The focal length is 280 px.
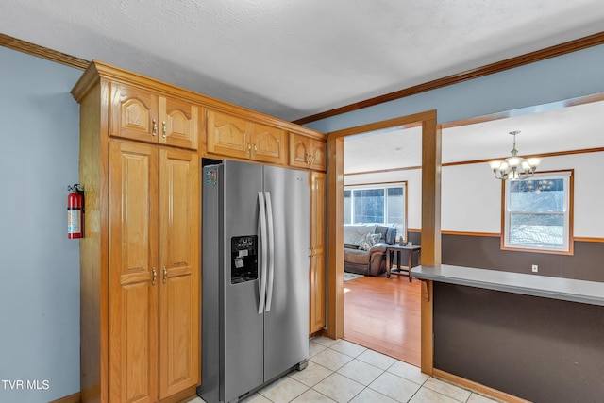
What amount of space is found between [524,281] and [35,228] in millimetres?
3444

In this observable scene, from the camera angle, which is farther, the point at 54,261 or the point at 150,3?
the point at 54,261

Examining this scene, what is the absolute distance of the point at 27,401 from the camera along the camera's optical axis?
189 cm

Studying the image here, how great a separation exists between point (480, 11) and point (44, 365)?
356 centimetres

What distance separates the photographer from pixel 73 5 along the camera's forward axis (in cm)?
152

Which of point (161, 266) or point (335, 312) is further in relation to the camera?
point (335, 312)

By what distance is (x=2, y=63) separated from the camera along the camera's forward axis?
1.83m

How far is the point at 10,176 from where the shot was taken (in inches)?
73.0

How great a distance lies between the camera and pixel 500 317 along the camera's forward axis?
222cm

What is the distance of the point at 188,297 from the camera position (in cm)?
210

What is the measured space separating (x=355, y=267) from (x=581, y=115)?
4649mm

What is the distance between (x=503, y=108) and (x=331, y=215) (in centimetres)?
186

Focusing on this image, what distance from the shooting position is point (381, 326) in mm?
3664

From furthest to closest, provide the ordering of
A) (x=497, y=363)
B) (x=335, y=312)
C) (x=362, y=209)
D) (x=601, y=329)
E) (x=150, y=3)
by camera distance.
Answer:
(x=362, y=209) > (x=335, y=312) > (x=497, y=363) > (x=601, y=329) > (x=150, y=3)

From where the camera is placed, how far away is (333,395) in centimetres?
224

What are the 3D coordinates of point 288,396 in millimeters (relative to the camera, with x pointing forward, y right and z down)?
(2229, -107, 1529)

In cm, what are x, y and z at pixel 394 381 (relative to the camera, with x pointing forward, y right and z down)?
(244, 79, 155)

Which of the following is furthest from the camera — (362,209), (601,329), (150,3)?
(362,209)

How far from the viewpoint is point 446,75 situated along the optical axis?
2387 millimetres

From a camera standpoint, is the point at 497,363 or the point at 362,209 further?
the point at 362,209

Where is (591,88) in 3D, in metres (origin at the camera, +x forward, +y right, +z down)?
(1.83, 1.86, -0.73)

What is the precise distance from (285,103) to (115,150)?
1742 millimetres

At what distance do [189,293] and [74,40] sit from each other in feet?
6.09
